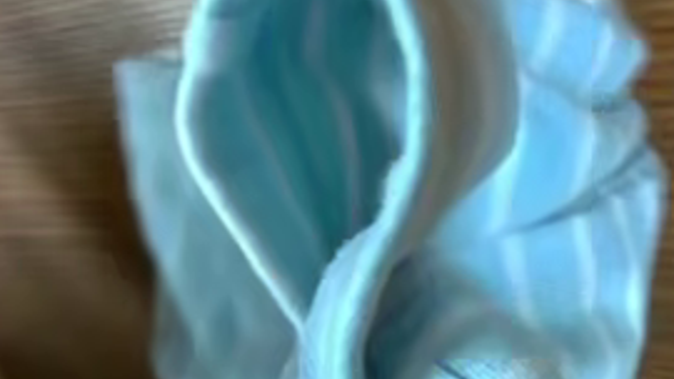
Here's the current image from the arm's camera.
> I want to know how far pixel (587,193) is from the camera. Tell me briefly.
Roughly 13.5 cm.
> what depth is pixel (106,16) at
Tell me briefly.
21.7 cm, roughly.
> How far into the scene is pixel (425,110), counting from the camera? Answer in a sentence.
Pixel (425,110) sits about 9.7 cm away.
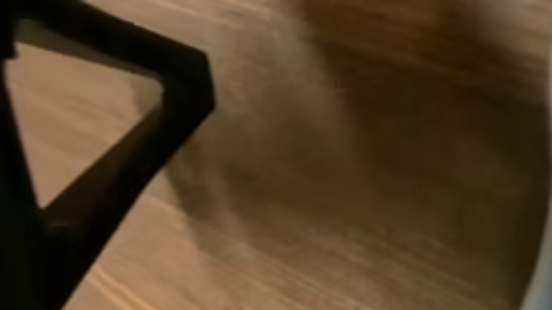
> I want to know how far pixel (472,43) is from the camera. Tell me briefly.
Roughly 16.6 cm.
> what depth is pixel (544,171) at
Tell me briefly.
16.2 cm, roughly.
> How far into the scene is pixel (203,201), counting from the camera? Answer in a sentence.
Pixel (203,201) sits about 24.9 cm away.
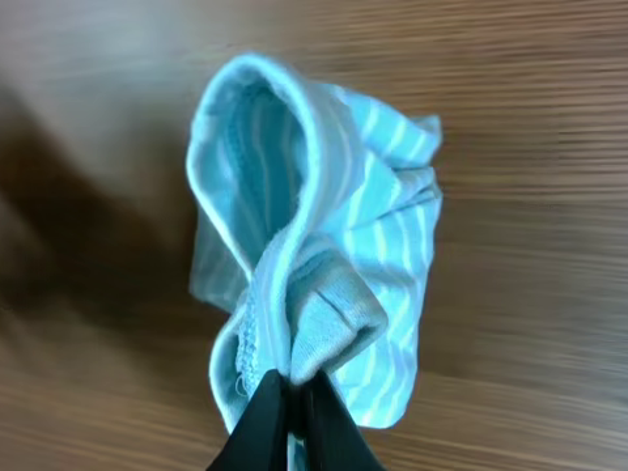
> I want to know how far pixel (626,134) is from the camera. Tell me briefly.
Roughly 15.3 cm.
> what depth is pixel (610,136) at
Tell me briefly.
15.5 cm, roughly.
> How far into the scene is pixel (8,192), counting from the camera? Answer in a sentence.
Pixel (8,192) sits about 23.9 cm away.
